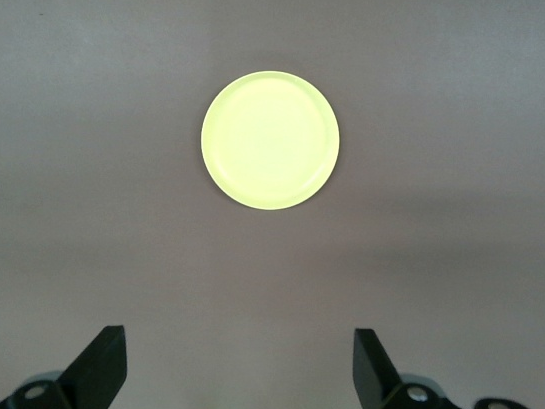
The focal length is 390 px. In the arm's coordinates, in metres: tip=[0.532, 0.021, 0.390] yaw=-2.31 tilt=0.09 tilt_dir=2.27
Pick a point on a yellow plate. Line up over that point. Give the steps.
Yellow plate: pixel (270, 138)
Going straight down, the gripper lands at: (262, 184)
Error right in the image ≈ 0.011 m
Error up in the image ≈ 0.063 m
Image right, in the arm's axes = (cos(yaw), sin(yaw)) = (cos(-2.31), sin(-2.31)) = (-0.674, -0.739)
Image up, in the arm's axes = (-sin(yaw), cos(yaw)) = (0.739, -0.674)
Move = error right × image right + error up × image up = 0.011 × (-0.674, -0.739) + 0.063 × (0.739, -0.674) = (0.039, -0.051) m
Target = tip + move = (0.532, 0.021) + (0.039, -0.051) = (0.571, -0.030) m
Distance to move = √(0.039² + (-0.051)²) = 0.064 m
Lined up to begin with (within 0.02 m)? 0.064 ≥ 0.02, so no
